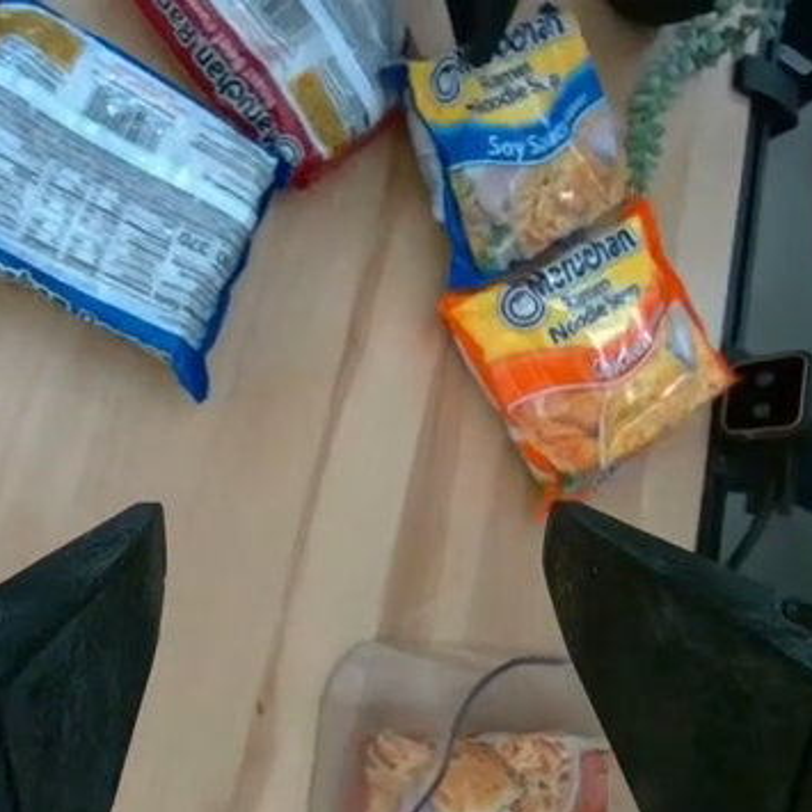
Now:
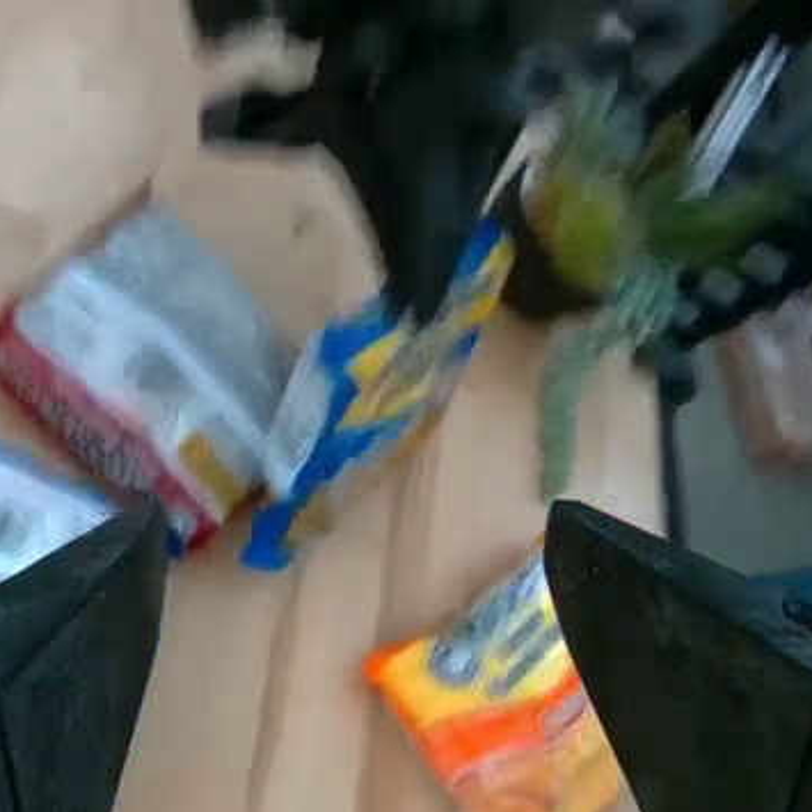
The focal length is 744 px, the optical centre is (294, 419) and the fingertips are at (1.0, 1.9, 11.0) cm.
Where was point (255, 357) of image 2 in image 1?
[369, 12]
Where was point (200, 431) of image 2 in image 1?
[314, 69]
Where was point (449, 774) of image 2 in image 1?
[507, 402]
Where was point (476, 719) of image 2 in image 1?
[538, 357]
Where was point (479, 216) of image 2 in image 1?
out of view
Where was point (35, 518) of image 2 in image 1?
[166, 125]
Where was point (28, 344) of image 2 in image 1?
out of view
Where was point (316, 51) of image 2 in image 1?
out of view
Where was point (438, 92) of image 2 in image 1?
out of view
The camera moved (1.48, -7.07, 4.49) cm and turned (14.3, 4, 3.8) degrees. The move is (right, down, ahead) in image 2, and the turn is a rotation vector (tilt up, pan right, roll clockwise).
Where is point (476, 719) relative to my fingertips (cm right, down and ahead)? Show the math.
Same point in image 1: (538, 357)
Lens distortion: small
Corrected for the turn = (538, 357) rotated by (-14.3, -4, -3.8) degrees = (485, 529)
Disparity in y = 529 - 719 = -190 px
Pixels from centre = 529 - 419 = 110 px
Depth = (focal length × move down - pixels from centre × move ahead) / disparity = (744 × (-7.07) - 110 × 4.49) / (-190) = (-5260.08 - 493.9) / (-190) = -5753.98 / (-190) = 30.3 cm
Right of the camera = (x - centre x) × depth / focal length = (476 - 294) × 30.3 / 744 = 7.4 cm
Down from the camera = (y - centre y) × depth / focal length = (719 - 419) × 30.3 / 744 = 12.2 cm
Offset = (right, down, depth) - fingertips = (7.4, 12.2, 30.3) - (1.0, 1.9, 11.0) = (6.4, 10.3, 19.3) cm
Between the fingers? no
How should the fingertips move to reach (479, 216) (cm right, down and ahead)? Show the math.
Same point in image 1: out of view, so can't triangulate
Depth ≈ 25.6 cm
Right of the camera = (x - centre x) × depth / focal length = (479 - 294) × 25.6 / 744 = 6.4 cm
Down from the camera = (y - centre y) × depth / focal length = (216 - 419) × 25.6 / 744 = -7.0 cm
Offset = (right, down, depth) - fingertips = (6.4, -7.0, 25.6) - (1.0, 1.9, 11.0) = (5.4, -8.9, 14.6) cm
Between the fingers? no
